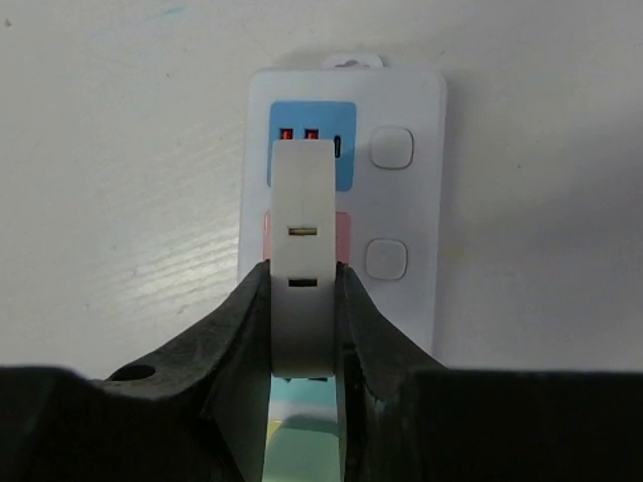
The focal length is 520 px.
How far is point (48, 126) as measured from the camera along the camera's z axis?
256 millimetres

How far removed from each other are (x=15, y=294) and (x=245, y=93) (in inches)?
6.11

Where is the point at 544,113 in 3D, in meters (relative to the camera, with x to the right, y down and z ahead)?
(0.091, -0.052, 0.210)

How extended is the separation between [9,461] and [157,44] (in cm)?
24.3

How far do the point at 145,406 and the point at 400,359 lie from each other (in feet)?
0.19

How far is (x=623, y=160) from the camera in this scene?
0.20 meters

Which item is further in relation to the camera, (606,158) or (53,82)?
(53,82)

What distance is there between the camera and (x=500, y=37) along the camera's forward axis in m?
0.21

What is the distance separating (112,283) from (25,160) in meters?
0.08

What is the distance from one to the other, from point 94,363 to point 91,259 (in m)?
0.05

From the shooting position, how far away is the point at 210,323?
0.10 m

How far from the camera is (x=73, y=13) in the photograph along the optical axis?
250mm

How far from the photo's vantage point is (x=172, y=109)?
24.2 cm

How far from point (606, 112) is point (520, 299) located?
83mm

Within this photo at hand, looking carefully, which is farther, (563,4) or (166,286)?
(166,286)

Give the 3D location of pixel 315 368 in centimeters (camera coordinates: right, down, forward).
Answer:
(-0.1, 2.0, 8.1)

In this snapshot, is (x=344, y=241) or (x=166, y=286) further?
(x=166, y=286)

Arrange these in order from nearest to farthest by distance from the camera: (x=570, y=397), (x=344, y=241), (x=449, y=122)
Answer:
1. (x=570, y=397)
2. (x=344, y=241)
3. (x=449, y=122)

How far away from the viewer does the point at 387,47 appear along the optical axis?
8.71 inches

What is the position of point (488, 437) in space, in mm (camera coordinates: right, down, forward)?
(10, 12, 32)

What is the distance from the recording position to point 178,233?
245 millimetres

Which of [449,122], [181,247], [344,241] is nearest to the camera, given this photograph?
[344,241]

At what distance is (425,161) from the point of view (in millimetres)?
192
